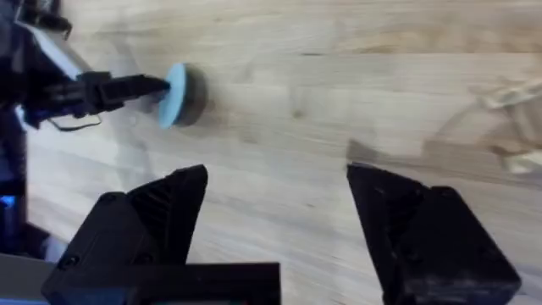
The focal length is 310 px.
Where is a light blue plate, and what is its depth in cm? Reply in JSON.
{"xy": [170, 106], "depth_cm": 52.7}
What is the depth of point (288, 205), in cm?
45.5
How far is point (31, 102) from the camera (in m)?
0.496
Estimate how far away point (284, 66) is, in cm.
44.5
